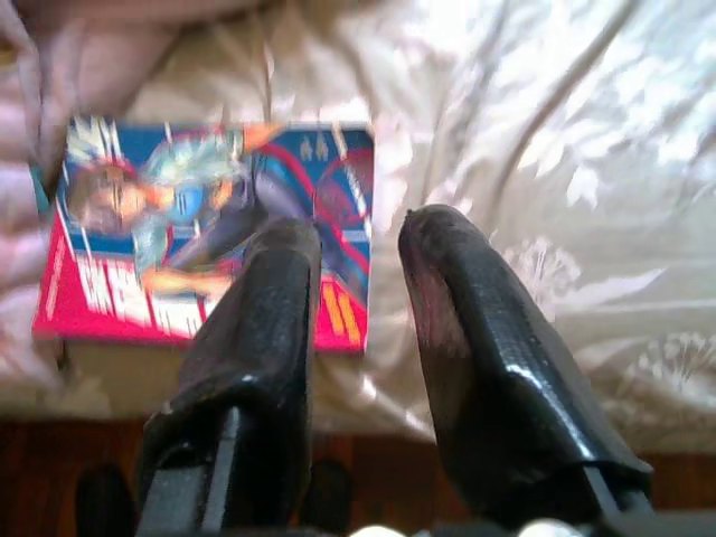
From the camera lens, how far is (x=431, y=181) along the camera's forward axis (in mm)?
309

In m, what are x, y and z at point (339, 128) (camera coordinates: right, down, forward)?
(-0.010, -0.090, 0.297)

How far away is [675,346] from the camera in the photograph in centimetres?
29.1

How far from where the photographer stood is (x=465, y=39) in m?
0.339

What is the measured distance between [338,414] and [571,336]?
16.2cm

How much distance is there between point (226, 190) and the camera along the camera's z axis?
0.299 metres

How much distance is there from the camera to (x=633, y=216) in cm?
30.7

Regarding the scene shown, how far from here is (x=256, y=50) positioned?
33.8 centimetres

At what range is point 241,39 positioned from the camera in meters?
0.341

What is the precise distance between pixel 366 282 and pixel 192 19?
0.235 meters

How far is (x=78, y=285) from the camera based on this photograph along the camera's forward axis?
28.4 centimetres

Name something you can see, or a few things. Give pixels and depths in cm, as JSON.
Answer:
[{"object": "book", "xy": [200, 228], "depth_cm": 29.3}]

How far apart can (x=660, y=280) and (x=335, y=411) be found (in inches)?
9.23

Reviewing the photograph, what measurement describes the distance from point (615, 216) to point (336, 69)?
0.739ft

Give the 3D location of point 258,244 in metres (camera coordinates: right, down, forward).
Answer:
(-0.017, -0.003, 0.078)
